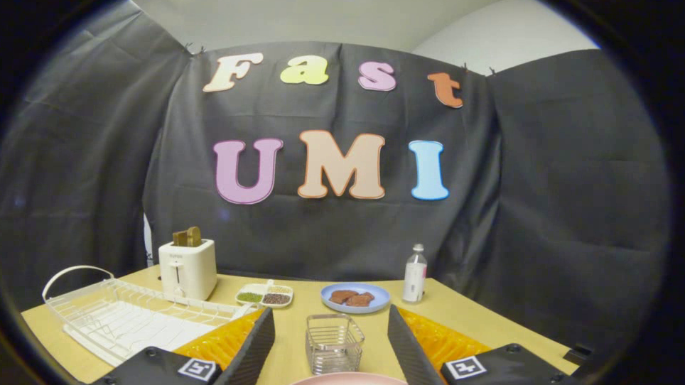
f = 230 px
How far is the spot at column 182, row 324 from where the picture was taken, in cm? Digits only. 32.5
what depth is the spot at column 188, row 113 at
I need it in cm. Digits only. 84.3
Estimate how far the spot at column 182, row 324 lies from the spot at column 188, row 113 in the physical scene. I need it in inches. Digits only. 38.7
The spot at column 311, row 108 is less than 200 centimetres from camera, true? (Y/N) Y
